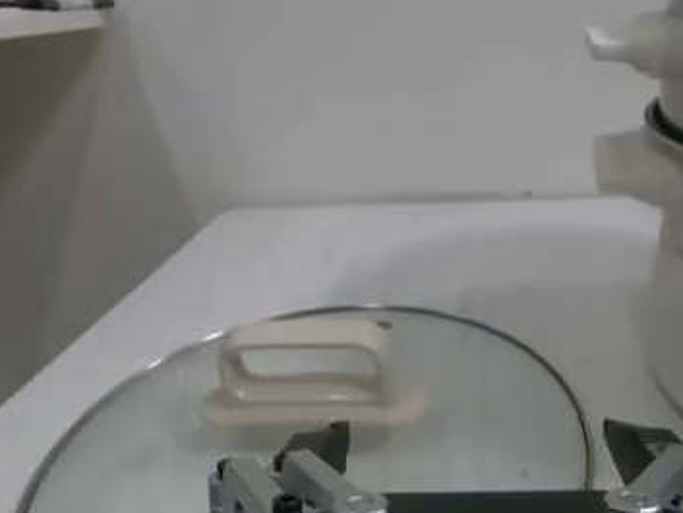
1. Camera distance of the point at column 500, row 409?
339 millimetres.
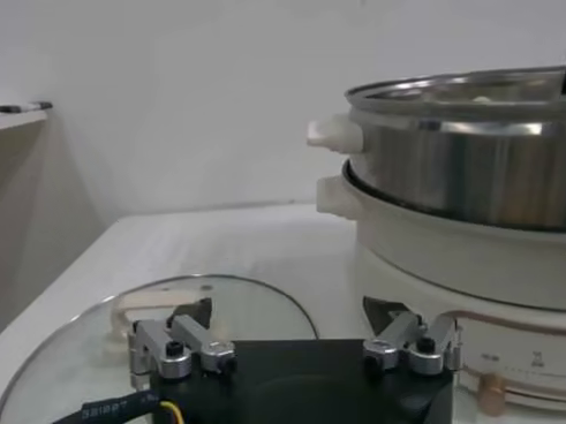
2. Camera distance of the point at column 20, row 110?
594 millimetres.
